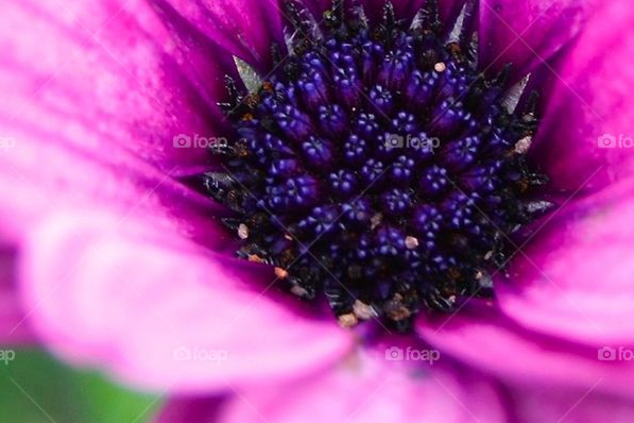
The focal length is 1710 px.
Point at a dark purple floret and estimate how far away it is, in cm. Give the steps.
Pixel: (378, 167)
Opposite edges: (238, 68), (512, 253)
Size in the image = √((512 - 238)² + (253 - 68)²) = 331 px
True size ≈ 1.5 cm
Depth = focal length × true size / size in the image = 1710 × 1.5 / 331 = 7.7 cm
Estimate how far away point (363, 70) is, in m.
0.083
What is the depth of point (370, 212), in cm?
7.9
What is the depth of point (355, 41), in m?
0.083
